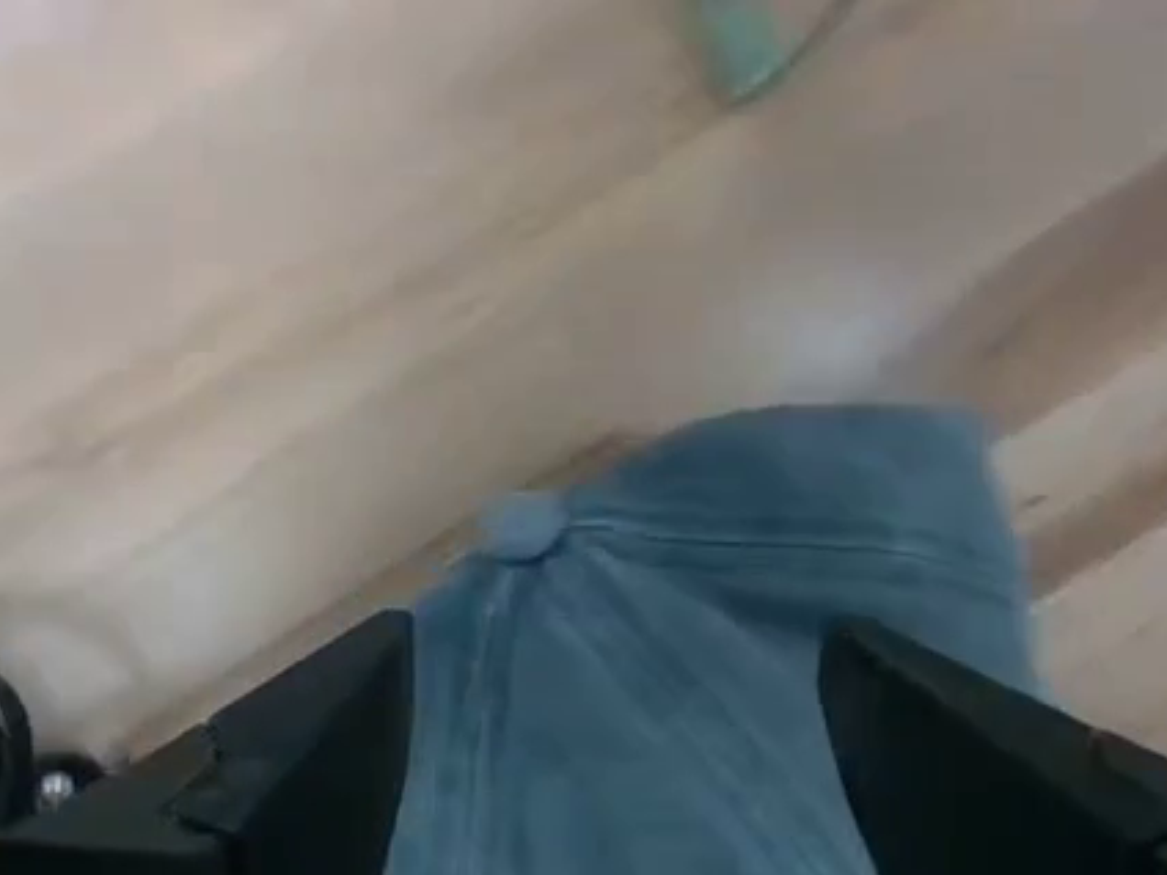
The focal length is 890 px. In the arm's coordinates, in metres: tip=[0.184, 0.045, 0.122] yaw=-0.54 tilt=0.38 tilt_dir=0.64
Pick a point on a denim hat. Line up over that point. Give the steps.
Denim hat: at (626, 848)
Spot straight below the gripper: (546, 610)
Offset right in the image ≈ 0.013 m
Offset up in the image ≈ -0.041 m
Image right, in the arm's axes = (cos(yaw), sin(yaw)) = (cos(-0.54), sin(-0.54)) = (0.858, -0.514)
Image up, in the arm's axes = (-sin(yaw), cos(yaw)) = (0.514, 0.858)
Move = offset right × image right + offset up × image up = 0.013 × (0.858, -0.514) + (-0.041) × (0.514, 0.858) = (-0.010, -0.042) m
Target = tip + move = (0.184, 0.045) + (-0.010, -0.042) = (0.174, 0.003) m
Distance to move = √((-0.010)² + (-0.042)²) = 0.043 m
Lined up to begin with (within 0.02 m)? 0.043 ≥ 0.02, so no
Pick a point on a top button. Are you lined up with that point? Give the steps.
Top button: at (529, 518)
Spot straight below the gripper: (546, 610)
Offset right in the image ≈ -0.001 m
Offset up in the image ≈ 0.016 m
Image right, in the arm's axes = (cos(yaw), sin(yaw)) = (cos(-0.54), sin(-0.54)) = (0.858, -0.514)
Image up, in the arm's axes = (-sin(yaw), cos(yaw)) = (0.514, 0.858)
Move = offset right × image right + offset up × image up = -0.001 × (0.858, -0.514) + 0.016 × (0.514, 0.858) = (0.007, 0.014) m
Target = tip + move = (0.184, 0.045) + (0.007, 0.014) = (0.191, 0.059) m
Distance to move = √(0.007² + 0.014²) = 0.016 m
Lined up (within 0.02 m)? 0.016 < 0.02, so yes
